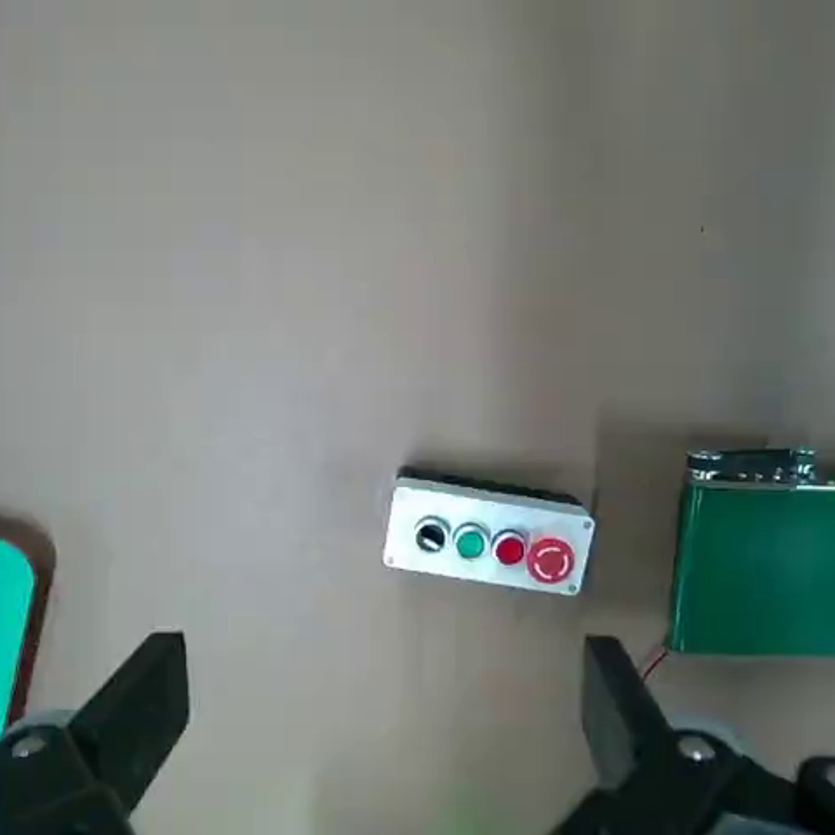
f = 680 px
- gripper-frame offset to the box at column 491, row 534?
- 0.056 meters right; 0.090 meters down; 0.399 meters forward
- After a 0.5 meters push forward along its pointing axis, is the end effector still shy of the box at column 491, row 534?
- nope
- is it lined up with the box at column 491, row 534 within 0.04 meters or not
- nope
